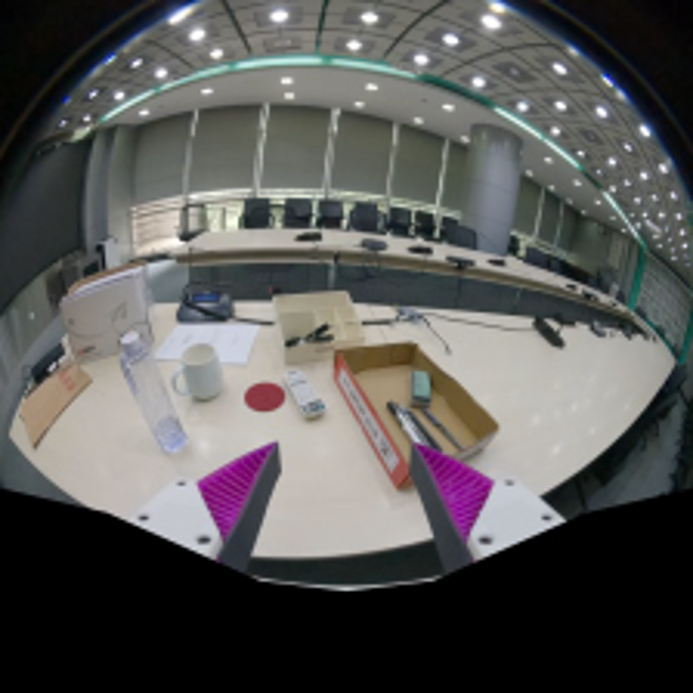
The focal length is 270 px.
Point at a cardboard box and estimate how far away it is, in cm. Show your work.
Position in the image: (298, 314)
Opposite edges: (279, 331), (358, 315)
Size in the image = sqrt((358 - 279)**2 + (331 - 315)**2) = 81 px
Real size ~ 22.8 cm
Depth = focal length * real size / size in the image = 270 * 22.8 / 81 = 76.0 cm
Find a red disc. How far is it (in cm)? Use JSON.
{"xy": [264, 394], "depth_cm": 57.1}
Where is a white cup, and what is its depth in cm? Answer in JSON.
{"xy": [199, 366], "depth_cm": 47.5}
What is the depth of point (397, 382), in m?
0.66
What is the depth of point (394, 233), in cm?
522.1
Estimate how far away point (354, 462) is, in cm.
45.2
